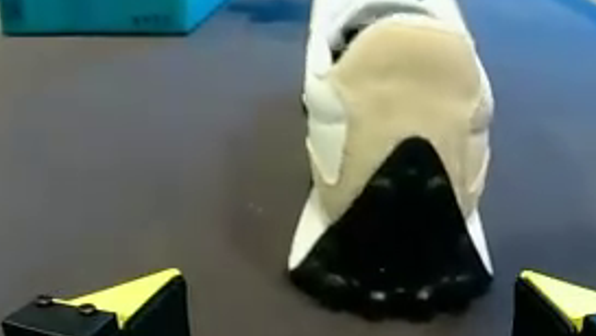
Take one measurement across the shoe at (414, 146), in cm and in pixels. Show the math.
Real size ≈ 7.1 cm
Edges: (307, 138), (488, 153)
Size in pixels = √((488 − 307)² + (153 − 138)²) = 182 px
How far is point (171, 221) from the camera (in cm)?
22.9
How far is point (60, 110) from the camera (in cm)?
32.8
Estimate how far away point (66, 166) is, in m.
0.261
